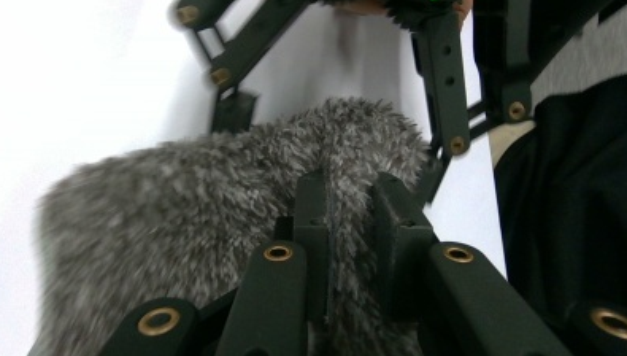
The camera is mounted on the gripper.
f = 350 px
Tell me the distance between the camera and the fluffy cloth at [176, 223]. (Unit: centimetres) -> 8.9
What is the true 3D distance from the fluffy cloth at [176, 223] to pixel [8, 88] in centimetres? -> 13.8
Answer this for the image: pixel [208, 105] closer to the camera than pixel [602, 150]? Yes or no? -> yes
Is pixel [318, 11] at less than 47 cm from the camera? Yes or no? -> yes
For this image, determine the depth of pixel [116, 275]. (Unit: centimetres) -> 8.9
In terms of depth, which comes first from the camera: pixel [64, 255] or pixel [8, 88]? -> pixel [64, 255]
For the log: distance between pixel [464, 113] and pixel [318, 11] in centimetres? -> 11.6
i need the depth for pixel [464, 113]
(Unit: centimetres) -> 11.7
